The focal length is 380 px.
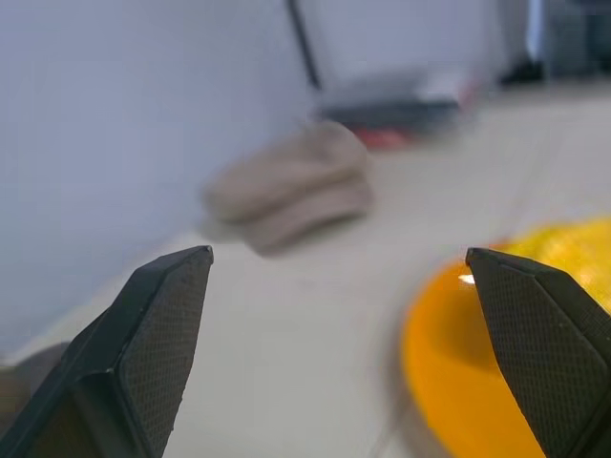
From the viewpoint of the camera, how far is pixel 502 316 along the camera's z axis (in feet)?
0.28

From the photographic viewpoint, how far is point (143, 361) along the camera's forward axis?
0.204ft

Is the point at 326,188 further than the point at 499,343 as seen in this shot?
Yes

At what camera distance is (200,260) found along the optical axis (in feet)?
0.31

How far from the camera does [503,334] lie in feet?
0.28

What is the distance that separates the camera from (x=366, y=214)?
407 mm

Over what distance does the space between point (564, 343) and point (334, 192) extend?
37.1 cm

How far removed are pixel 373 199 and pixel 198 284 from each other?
35.4 cm

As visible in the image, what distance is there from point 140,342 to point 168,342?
1.1cm

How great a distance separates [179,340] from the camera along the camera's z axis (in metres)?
0.08

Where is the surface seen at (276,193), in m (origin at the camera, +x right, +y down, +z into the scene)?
(-0.035, -0.044, 0.445)

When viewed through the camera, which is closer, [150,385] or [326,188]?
[150,385]

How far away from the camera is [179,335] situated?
77 millimetres

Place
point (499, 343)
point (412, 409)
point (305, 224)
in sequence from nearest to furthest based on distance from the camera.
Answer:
point (499, 343)
point (412, 409)
point (305, 224)

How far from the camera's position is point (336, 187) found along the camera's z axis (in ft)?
1.43

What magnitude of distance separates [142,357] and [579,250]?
21.7 cm

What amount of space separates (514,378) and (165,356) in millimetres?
72

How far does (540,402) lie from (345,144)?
17.14 inches

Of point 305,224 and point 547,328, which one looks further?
point 305,224

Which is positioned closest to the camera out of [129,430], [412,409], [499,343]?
[129,430]

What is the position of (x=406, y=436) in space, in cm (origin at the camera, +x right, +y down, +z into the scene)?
(5.6, 11.5, 20.7)

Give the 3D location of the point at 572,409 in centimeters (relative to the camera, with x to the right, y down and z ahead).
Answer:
(4.5, 3.1, 6.3)

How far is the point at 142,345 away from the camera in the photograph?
0.202ft
